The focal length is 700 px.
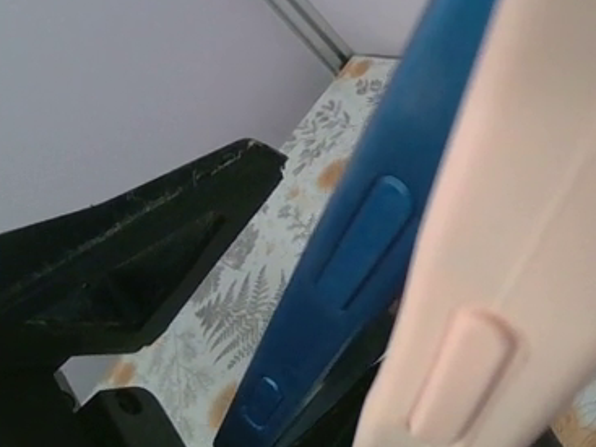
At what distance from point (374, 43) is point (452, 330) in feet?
2.502

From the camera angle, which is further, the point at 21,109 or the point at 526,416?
the point at 21,109

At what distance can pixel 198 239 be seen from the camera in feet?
0.548

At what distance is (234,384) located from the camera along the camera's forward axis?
2.029ft

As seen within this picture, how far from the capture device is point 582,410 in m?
0.386

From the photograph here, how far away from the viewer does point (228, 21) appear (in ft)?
2.620

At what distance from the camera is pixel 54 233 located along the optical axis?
5.88 inches

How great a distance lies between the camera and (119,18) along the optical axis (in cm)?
74.5

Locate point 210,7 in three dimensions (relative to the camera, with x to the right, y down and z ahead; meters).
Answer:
(-0.093, -0.239, 0.785)

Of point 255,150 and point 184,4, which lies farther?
point 184,4

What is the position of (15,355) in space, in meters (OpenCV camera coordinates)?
(-0.057, 0.027, 0.160)

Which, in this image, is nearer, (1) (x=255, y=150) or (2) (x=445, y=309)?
(2) (x=445, y=309)

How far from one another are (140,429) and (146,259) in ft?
0.143

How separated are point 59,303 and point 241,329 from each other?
503mm

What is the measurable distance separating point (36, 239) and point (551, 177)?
0.409ft

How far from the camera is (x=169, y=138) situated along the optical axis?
80.0 cm

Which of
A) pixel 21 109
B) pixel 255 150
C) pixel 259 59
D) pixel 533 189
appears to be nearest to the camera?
pixel 533 189

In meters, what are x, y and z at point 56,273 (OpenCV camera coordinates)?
(-0.046, 0.009, 0.147)

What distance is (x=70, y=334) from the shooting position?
0.166 m

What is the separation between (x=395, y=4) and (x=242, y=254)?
292mm

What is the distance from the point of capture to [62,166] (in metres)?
0.757

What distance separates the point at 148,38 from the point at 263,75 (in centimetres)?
13.7

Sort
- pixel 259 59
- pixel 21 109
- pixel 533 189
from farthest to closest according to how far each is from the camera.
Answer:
pixel 259 59
pixel 21 109
pixel 533 189
